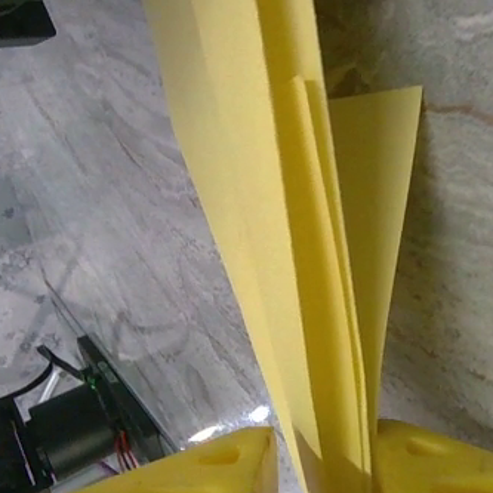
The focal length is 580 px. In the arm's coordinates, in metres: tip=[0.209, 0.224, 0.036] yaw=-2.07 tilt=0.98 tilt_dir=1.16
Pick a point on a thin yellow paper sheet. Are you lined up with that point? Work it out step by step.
Thin yellow paper sheet: at (264, 142)
Going straight down, the gripper lands at: (432, 388)
Offset right in the picture: about -0.012 m
Offset up in the picture: about 0.048 m
Picture right, in the arm's axes = (cos(yaw), sin(yaw)) = (cos(-2.07), sin(-2.07)) = (-0.479, -0.878)
Picture up, in the arm's axes = (-sin(yaw), cos(yaw)) = (0.878, -0.479)
Move = offset right * picture right + offset up * picture up = -0.012 * (-0.479, -0.878) + 0.048 * (0.878, -0.479) = (0.048, -0.012) m
Target = tip + move = (0.209, 0.224) + (0.048, -0.012) = (0.257, 0.212) m
Distance to move = sqrt(0.048^2 + (-0.012)^2) = 0.049 m
Lined up (within 0.02 m)? 0.049 >= 0.02, so no
